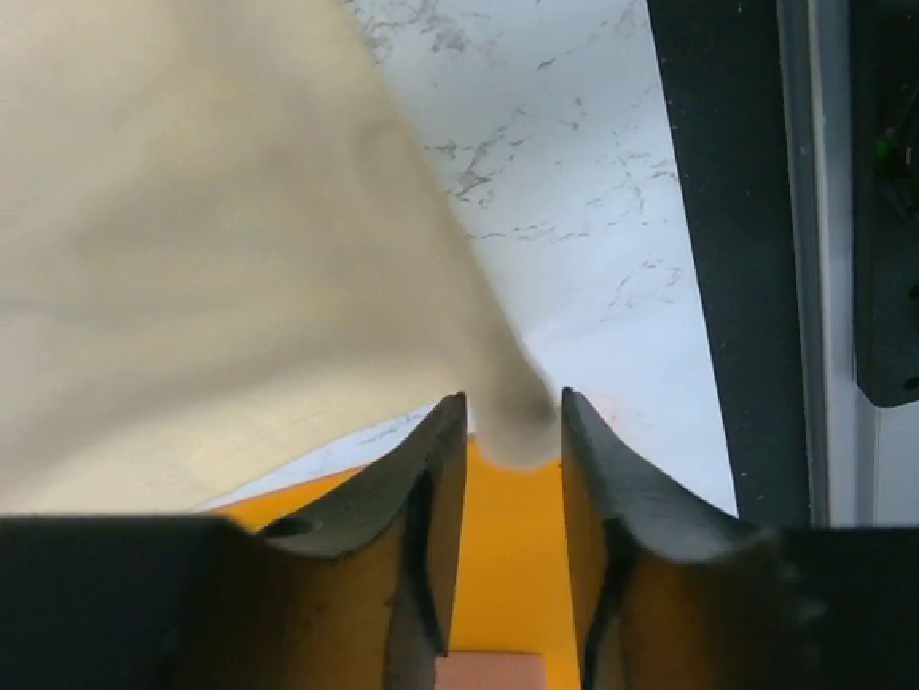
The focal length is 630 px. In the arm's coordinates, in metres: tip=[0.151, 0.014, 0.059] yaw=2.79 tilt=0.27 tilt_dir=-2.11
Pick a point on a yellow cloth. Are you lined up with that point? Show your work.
Yellow cloth: pixel (242, 281)
Where the gripper would land: (504, 283)
Gap right in the image ~ -0.078 m
Gap up in the image ~ 0.006 m
Image right, in the arm's axes = (cos(yaw), sin(yaw)) = (cos(2.79), sin(2.79)) = (-0.939, 0.344)
Image up, in the arm's axes = (-sin(yaw), cos(yaw)) = (-0.344, -0.939)
Move = gap right * image right + gap up * image up = -0.078 * (-0.939, 0.344) + 0.006 * (-0.344, -0.939) = (0.071, -0.032) m
Target = tip + move = (0.151, 0.014) + (0.071, -0.032) = (0.222, -0.018) m
Length of the move = sqrt(0.071**2 + (-0.032)**2) = 0.078 m
Lined up (within 0.02 m)? 0.078 >= 0.02, so no
